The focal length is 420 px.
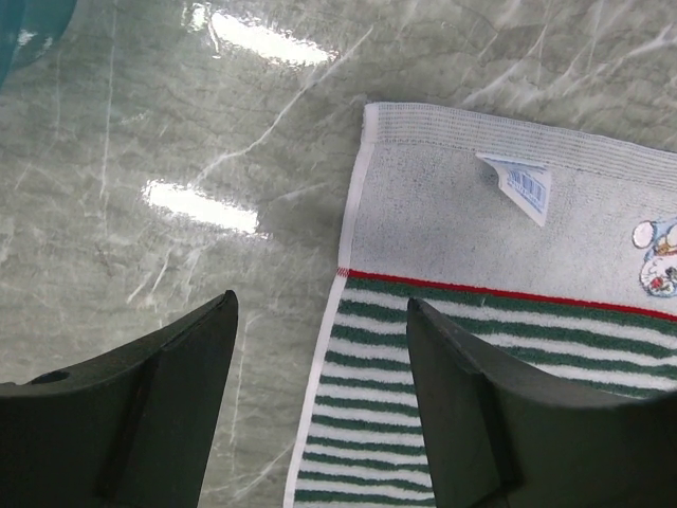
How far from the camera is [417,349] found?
0.442ft

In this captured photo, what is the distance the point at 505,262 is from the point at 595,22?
117 mm

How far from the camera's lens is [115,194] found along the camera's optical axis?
20.4 cm

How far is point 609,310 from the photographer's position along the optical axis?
231 mm

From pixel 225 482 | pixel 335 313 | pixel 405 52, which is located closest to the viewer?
pixel 405 52

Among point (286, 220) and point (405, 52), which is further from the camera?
point (286, 220)

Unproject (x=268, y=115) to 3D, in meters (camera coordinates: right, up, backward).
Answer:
(-0.032, 0.066, -0.193)

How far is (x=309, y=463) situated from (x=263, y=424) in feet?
0.140

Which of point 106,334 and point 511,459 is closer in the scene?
point 511,459

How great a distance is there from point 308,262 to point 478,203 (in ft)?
0.305

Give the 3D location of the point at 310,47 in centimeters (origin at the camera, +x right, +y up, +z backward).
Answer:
(-1.2, 9.3, -18.2)

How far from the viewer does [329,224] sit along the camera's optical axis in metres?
0.213

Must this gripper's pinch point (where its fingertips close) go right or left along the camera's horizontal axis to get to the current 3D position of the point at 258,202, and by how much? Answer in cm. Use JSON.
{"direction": "left", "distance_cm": 3.3}

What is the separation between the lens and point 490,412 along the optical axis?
0.229 ft

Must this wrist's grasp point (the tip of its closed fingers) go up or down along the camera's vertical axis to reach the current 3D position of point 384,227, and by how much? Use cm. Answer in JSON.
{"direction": "up", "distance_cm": 3.3}

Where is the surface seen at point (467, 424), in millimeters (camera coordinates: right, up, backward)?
(26, -34, -82)

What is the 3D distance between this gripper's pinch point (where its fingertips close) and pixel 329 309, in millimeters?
82

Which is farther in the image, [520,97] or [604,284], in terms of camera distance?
[604,284]

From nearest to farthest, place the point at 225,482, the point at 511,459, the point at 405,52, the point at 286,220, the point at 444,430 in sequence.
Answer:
the point at 511,459 → the point at 444,430 → the point at 405,52 → the point at 286,220 → the point at 225,482

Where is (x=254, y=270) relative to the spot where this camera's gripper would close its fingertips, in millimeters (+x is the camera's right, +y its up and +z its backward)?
(-38, 10, -72)

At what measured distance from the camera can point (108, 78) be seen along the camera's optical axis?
185mm

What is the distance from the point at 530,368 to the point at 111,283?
0.212 m

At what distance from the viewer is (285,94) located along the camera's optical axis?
0.621 feet

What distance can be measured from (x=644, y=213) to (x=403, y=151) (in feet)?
0.436

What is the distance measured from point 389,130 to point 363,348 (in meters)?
0.121

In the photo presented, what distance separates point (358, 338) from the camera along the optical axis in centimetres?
23.7

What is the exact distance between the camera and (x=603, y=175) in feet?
0.677
